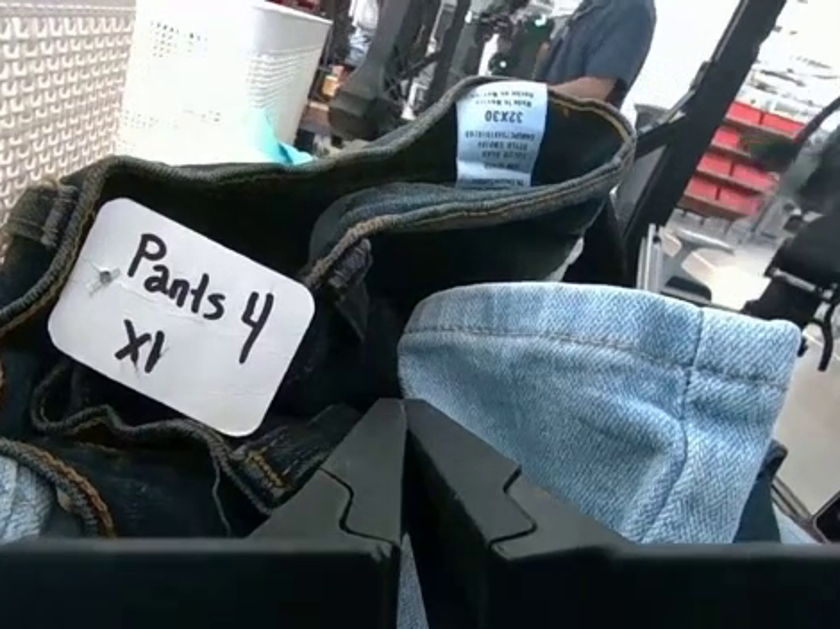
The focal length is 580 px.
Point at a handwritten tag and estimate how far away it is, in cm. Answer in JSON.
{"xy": [177, 318], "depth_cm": 12.5}
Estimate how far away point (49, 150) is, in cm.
15.4
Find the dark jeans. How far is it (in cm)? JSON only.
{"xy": [356, 222], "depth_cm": 13.5}
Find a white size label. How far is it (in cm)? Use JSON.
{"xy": [503, 108], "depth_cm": 19.4}
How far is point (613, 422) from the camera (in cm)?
11.0
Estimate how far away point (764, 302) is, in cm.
81.8
